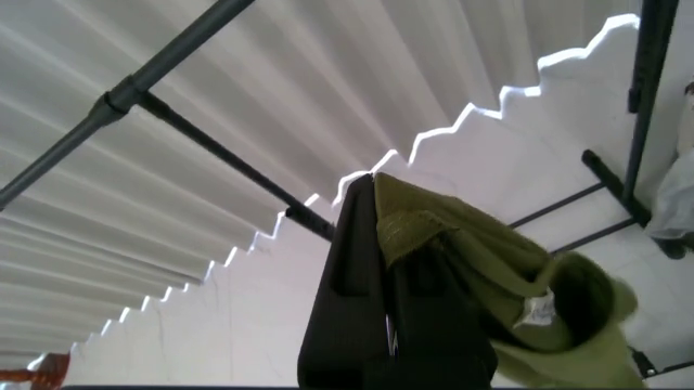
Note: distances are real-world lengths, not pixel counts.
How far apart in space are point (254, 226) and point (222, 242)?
0.665ft

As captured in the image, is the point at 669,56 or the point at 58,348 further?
the point at 58,348

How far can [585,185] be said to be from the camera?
3.782ft

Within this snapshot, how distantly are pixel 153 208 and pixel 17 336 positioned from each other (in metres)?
1.415

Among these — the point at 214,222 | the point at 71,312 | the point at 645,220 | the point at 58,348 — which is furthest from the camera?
the point at 58,348

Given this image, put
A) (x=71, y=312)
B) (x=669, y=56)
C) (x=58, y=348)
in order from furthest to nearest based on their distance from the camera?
(x=58, y=348), (x=71, y=312), (x=669, y=56)

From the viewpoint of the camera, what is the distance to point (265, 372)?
1489mm

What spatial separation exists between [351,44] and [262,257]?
1.131 metres

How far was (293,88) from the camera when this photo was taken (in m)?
1.235

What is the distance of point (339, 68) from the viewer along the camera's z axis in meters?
1.208

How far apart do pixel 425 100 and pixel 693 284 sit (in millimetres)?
986

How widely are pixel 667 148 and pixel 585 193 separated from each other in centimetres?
26.2

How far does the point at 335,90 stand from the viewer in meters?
1.284

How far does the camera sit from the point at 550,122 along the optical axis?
131.0 cm

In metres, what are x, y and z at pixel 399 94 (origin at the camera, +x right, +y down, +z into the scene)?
(0.209, -0.401, 1.365)

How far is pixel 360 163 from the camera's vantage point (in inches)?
63.21

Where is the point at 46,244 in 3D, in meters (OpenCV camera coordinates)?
(-1.316, 0.206, 1.509)

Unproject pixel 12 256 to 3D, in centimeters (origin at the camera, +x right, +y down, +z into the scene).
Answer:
(-146.6, 25.8, 151.4)

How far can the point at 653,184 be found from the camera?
1.058m

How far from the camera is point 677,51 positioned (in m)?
1.187

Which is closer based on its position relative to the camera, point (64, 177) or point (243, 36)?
point (243, 36)

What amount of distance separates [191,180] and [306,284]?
0.673 metres

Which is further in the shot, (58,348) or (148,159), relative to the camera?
(58,348)
